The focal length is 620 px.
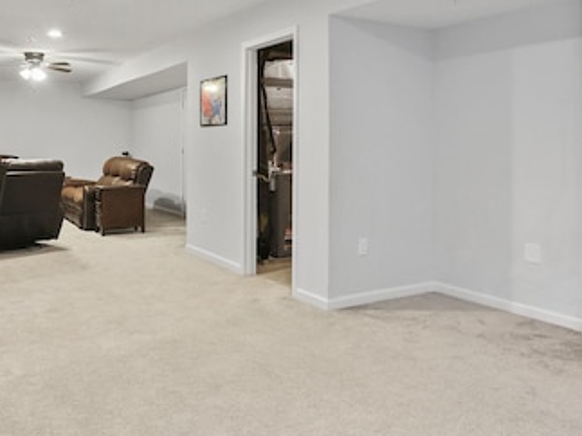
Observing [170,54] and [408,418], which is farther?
[170,54]

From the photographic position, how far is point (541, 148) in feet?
13.0

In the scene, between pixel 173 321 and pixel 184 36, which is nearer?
pixel 173 321

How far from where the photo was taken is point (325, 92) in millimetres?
4159

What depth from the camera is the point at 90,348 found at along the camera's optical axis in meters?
3.41

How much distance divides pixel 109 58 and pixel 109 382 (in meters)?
6.13

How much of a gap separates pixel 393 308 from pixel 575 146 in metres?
1.57

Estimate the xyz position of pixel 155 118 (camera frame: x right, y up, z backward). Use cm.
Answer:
(-233, 173, -1048)

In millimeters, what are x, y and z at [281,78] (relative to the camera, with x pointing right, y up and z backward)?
(-89, 1356, -5866)

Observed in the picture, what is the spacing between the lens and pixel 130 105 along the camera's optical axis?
38.6 feet

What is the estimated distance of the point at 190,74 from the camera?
20.5 ft

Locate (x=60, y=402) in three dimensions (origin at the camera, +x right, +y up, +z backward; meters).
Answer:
(-0.99, -0.78, -2.71)

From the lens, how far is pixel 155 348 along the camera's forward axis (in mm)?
3412

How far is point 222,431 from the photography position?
245cm

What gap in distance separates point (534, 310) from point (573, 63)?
1.58 meters

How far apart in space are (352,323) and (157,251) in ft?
10.2

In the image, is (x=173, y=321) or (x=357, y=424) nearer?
(x=357, y=424)

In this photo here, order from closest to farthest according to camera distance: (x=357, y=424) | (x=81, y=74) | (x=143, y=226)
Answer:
1. (x=357, y=424)
2. (x=143, y=226)
3. (x=81, y=74)

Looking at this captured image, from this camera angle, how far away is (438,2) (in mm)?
3766

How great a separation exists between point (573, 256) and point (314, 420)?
2.17 metres

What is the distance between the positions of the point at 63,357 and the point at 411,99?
2929mm

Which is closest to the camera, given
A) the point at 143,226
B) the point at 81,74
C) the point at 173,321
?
the point at 173,321

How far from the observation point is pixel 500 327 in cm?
388
